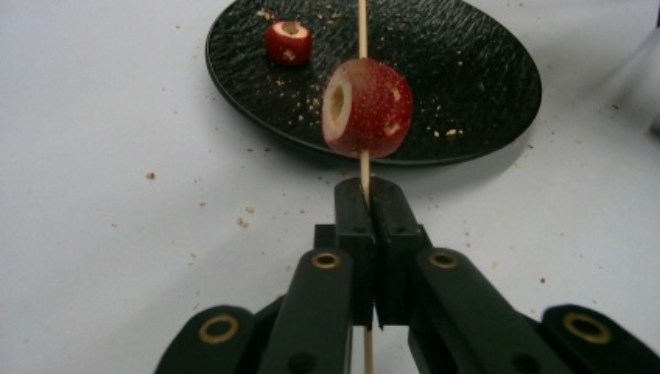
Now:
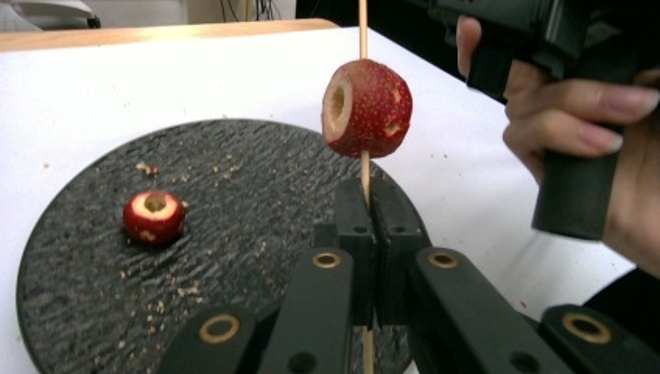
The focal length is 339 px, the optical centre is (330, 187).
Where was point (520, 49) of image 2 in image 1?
out of view
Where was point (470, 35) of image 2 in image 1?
out of view
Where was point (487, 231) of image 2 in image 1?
[574, 59]
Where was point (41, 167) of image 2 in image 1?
[174, 28]
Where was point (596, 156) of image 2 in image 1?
out of view
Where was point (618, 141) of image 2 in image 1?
out of view
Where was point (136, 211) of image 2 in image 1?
[278, 33]
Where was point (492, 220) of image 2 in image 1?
[577, 51]
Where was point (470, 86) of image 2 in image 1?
out of view
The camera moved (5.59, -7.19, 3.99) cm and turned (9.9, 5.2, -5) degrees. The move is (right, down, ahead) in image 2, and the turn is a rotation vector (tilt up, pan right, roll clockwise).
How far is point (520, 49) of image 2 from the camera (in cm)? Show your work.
Match in image 1: out of view, so can't triangulate
Depth ≈ 15.2 cm
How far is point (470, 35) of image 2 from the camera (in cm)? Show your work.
Match in image 1: out of view, so can't triangulate
Depth ≈ 14.9 cm
